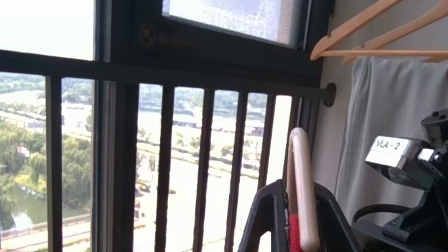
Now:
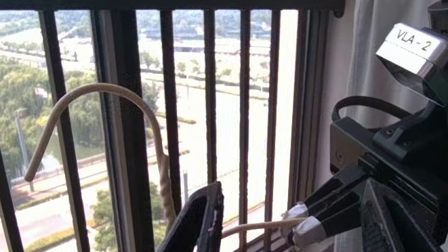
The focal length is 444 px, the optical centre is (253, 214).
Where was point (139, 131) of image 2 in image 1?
[130, 196]
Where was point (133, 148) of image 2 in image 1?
[121, 216]
